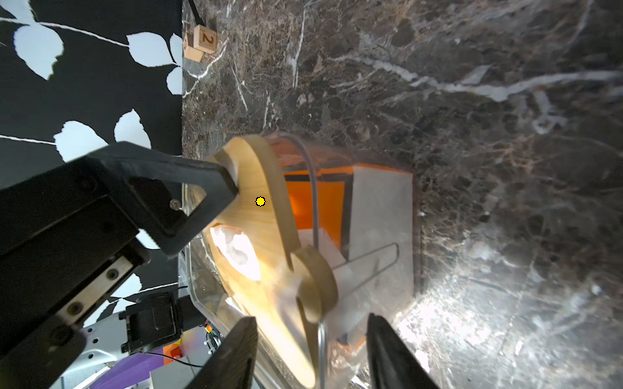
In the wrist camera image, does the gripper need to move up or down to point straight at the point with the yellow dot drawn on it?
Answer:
The gripper, to aim squarely at the point with the yellow dot drawn on it, must move in the image up.
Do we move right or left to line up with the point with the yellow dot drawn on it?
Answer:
Horizontally, the point with the yellow dot drawn on it is offset from the gripper to the left.
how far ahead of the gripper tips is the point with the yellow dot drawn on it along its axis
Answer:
The approach-axis offset between the TCP and the point with the yellow dot drawn on it is 1.4 cm.
